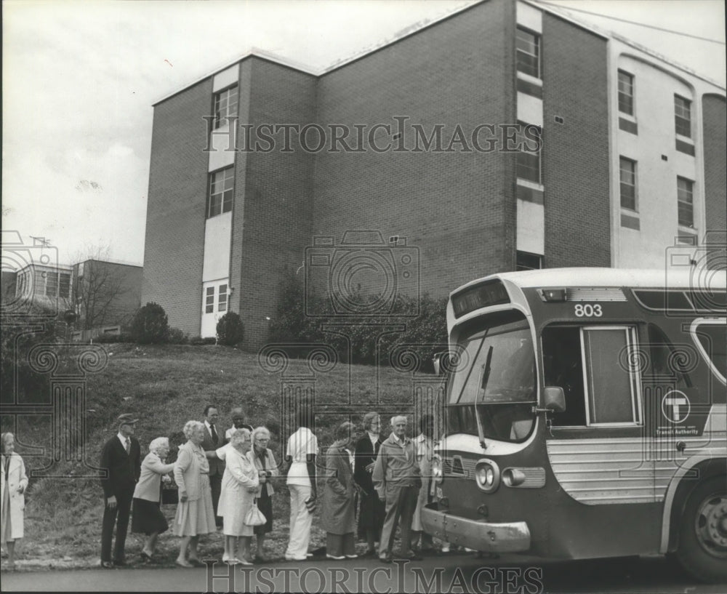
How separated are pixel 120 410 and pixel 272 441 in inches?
121

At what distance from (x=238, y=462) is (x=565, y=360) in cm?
405

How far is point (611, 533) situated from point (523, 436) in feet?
4.18

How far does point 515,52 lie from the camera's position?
20.4 m

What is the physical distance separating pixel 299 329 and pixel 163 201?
731 centimetres

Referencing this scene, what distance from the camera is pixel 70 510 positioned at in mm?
11586

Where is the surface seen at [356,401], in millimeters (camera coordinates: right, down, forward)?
(-152, 2304, 16812)

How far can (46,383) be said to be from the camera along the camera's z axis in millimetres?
13328

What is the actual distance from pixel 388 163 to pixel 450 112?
2.37 meters

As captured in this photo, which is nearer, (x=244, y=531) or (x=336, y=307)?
(x=244, y=531)

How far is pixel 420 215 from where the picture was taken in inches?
848

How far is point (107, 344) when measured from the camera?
60.6ft

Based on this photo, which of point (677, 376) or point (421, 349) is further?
point (421, 349)

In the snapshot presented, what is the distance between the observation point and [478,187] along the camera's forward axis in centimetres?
2030

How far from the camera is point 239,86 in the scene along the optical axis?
23.1 m

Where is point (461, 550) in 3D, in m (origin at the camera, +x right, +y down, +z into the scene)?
(1.35, 3.49, 10.54)

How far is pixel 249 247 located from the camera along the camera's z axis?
72.4 ft

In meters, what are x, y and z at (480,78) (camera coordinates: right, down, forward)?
(3.15, -5.90, 20.61)

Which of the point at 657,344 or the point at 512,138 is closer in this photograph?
the point at 657,344

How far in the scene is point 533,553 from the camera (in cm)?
747

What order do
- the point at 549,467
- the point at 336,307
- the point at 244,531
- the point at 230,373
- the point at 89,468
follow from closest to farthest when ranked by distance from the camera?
the point at 549,467, the point at 244,531, the point at 89,468, the point at 230,373, the point at 336,307

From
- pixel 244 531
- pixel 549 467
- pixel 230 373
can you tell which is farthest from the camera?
pixel 230 373

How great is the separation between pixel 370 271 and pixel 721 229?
12.2 metres
